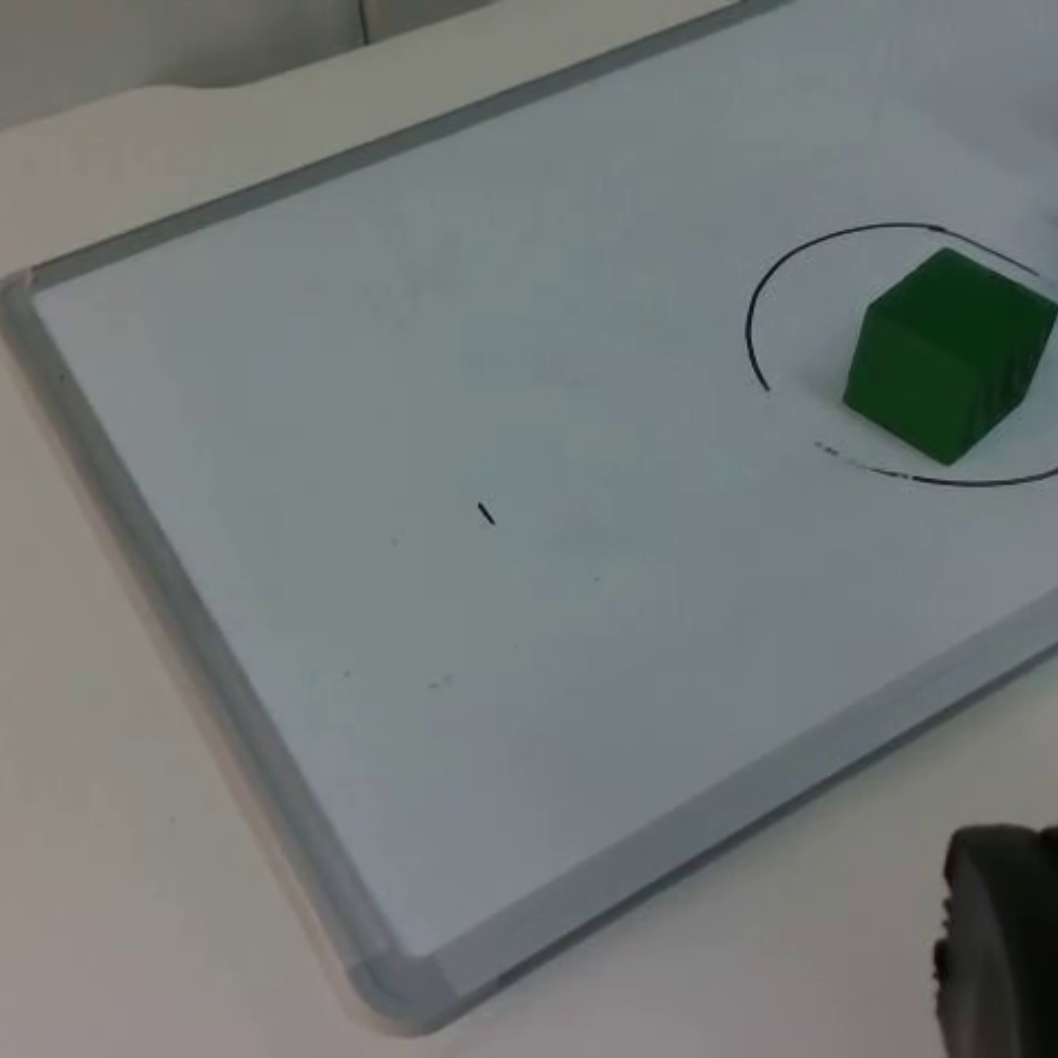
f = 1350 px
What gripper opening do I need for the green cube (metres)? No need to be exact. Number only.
0.07
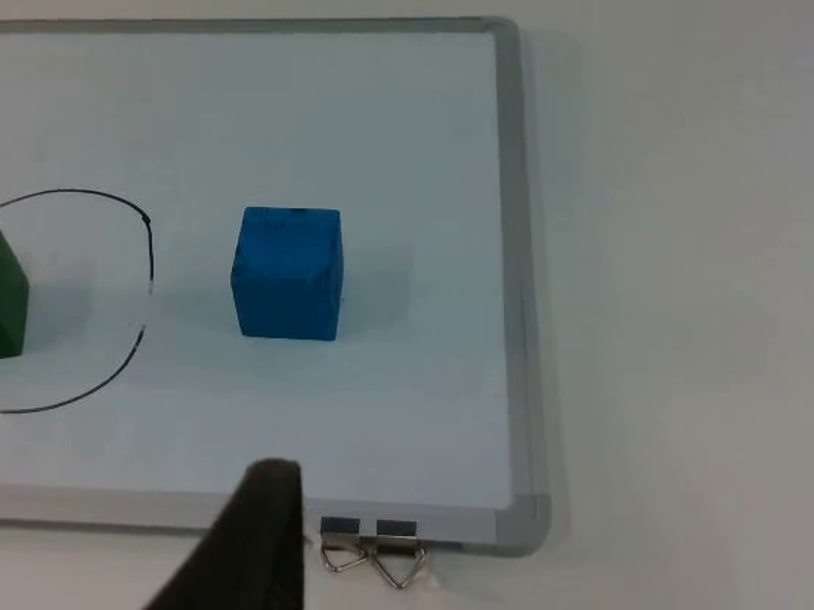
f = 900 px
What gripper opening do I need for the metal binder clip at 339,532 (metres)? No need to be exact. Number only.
0.02
